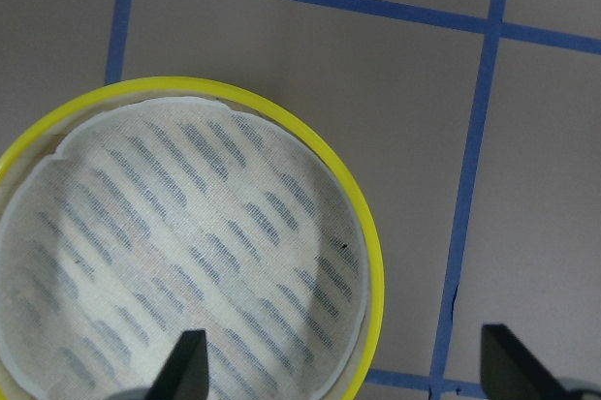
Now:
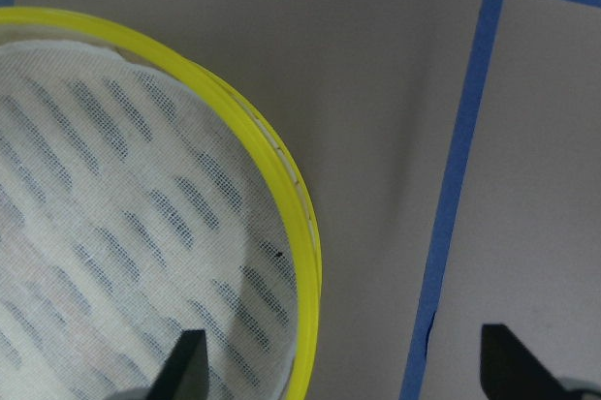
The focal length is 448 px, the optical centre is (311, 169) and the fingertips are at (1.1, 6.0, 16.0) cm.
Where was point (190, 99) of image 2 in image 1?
[275, 133]
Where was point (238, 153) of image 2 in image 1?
[311, 172]
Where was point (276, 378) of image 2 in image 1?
[347, 339]
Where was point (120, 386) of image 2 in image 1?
[227, 354]
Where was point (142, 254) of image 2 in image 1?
[242, 251]
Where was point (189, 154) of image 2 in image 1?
[275, 174]
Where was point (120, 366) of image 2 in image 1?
[227, 338]
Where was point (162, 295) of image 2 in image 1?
[258, 282]
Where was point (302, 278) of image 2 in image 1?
[372, 261]
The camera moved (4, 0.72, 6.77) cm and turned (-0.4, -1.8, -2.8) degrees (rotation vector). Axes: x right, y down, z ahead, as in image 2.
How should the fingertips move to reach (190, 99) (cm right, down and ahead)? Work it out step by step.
In image 1: (275, 133)
Lens distortion: small
Corrected for the turn = (275, 133) rotated by (0.4, 1.8, 2.8) degrees = (291, 129)
Parallax in x = 291 - 190 = 101 px
Pixels from centre = 291 - 311 = -20 px
Depth = (focal length * move right - pixels from centre * move ahead) / parallax = (448 * 4 - (-20) * 6.77) / 101 = (1792 - (-135.4)) / 101 = 1927.4 / 101 = 19.1 cm
Right of the camera = (x - centre x) * depth / focal length = (190 - 311) * 19.1 / 448 = -5.2 cm
Down from the camera = (y - centre y) * depth / focal length = (99 - 169) * 19.1 / 448 = -3.0 cm
Offset = (right, down, depth) - fingertips = (-5.2, -3.0, 19.1) - (1.1, 6.0, 16.0) = (-6.3, -9.0, 3.1) cm
If I closed now, would that point be between the fingertips? no
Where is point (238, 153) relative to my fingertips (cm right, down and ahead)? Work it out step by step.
In image 1: (311, 172)
Lens distortion: small
Corrected for the turn = (311, 172) rotated by (0.4, 1.8, 2.8) degrees = (325, 169)
Parallax in x = 325 - 238 = 87 px
Pixels from centre = 325 - 311 = 14 px
Depth = (focal length * move right - pixels from centre * move ahead) / parallax = (448 * 4 - 14 * 6.77) / 87 = (1792 - 94.78) / 87 = 1697.22 / 87 = 19.5 cm
Right of the camera = (x - centre x) * depth / focal length = (238 - 311) * 19.5 / 448 = -3.2 cm
Down from the camera = (y - centre y) * depth / focal length = (153 - 169) * 19.5 / 448 = -0.7 cm
Offset = (right, down, depth) - fingertips = (-3.2, -0.7, 19.5) - (1.1, 6.0, 16.0) = (-4.3, -6.7, 3.5) cm
If I closed now, would that point be between the fingertips? no
